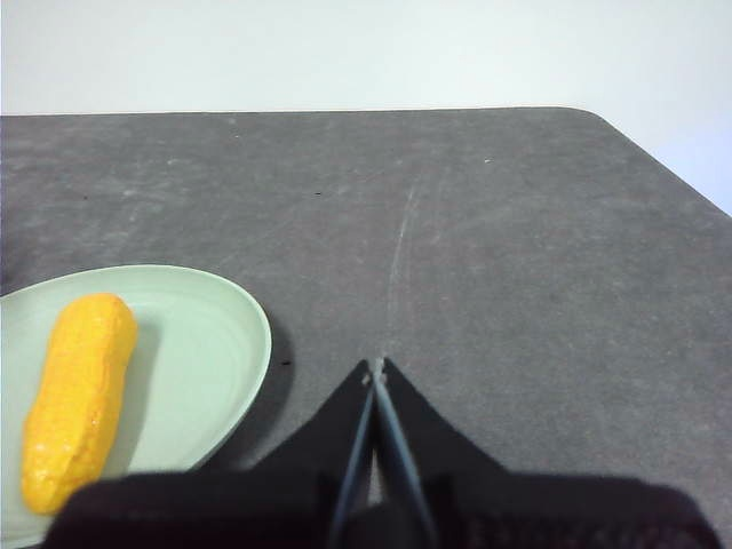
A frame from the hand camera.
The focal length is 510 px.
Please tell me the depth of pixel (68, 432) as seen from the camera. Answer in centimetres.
22.3cm
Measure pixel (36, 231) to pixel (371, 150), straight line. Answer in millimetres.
350mm
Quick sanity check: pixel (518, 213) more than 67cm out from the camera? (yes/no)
no
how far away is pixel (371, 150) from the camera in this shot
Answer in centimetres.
61.2cm
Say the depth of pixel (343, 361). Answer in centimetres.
30.9cm
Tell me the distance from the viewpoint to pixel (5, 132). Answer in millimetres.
673mm
